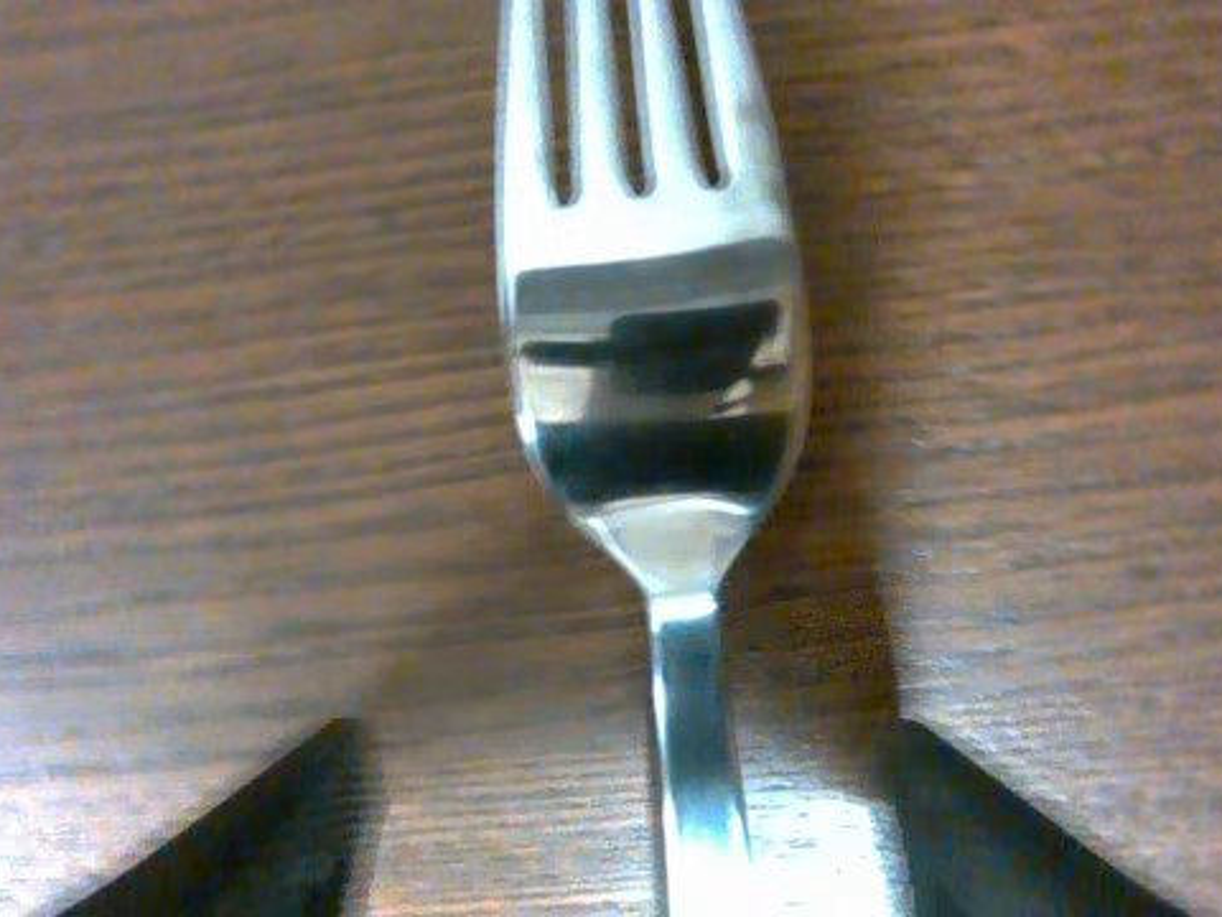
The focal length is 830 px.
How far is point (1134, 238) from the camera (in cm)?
8.7
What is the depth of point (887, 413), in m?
0.090
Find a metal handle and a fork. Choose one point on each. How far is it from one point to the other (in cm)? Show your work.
Metal handle: pixel (703, 790), depth ≈ 9.2 cm
Fork: pixel (645, 276), depth ≈ 7.2 cm
Difference in the image plane ≈ 5.3 cm
Depth difference = 9.2 − 7.2 = 2.0 cm
Total distance = √(difference in the image plane² + depth difference²) = √(5.3² + 2.0²) = 5.7 cm
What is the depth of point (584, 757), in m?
0.097
